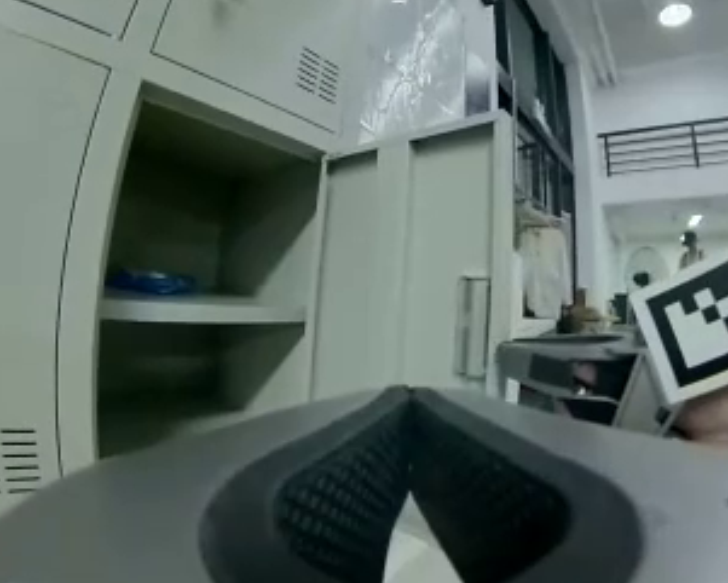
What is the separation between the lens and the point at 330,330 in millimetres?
464

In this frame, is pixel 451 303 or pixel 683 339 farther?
pixel 451 303

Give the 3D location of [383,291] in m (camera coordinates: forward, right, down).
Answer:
(0.395, 0.020, 0.000)

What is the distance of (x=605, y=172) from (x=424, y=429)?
6456mm

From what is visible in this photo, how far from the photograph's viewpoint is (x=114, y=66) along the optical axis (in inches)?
10.35

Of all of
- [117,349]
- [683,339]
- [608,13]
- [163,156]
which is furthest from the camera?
[608,13]

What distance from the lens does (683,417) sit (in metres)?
0.163

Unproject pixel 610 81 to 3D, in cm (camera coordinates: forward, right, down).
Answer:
(470.0, 421.7, -344.9)

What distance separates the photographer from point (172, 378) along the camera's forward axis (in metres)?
0.727

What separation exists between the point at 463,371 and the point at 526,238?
2.111 meters

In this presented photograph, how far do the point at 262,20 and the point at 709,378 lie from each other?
20.66 inches

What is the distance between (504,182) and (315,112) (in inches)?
10.62

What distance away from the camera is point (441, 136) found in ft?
1.132

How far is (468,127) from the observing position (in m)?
0.317

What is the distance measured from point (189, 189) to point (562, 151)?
15.527 feet

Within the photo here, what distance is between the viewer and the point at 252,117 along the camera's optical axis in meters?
0.375

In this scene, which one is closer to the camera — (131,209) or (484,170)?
(484,170)

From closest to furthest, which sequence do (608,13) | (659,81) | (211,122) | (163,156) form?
(211,122) < (163,156) < (608,13) < (659,81)

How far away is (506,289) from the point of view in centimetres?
31.0

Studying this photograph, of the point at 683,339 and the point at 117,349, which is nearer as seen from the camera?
the point at 683,339

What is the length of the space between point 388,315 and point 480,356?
107mm

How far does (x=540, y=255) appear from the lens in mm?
2359

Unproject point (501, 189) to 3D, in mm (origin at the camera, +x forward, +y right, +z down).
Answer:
(307, 125, -90)
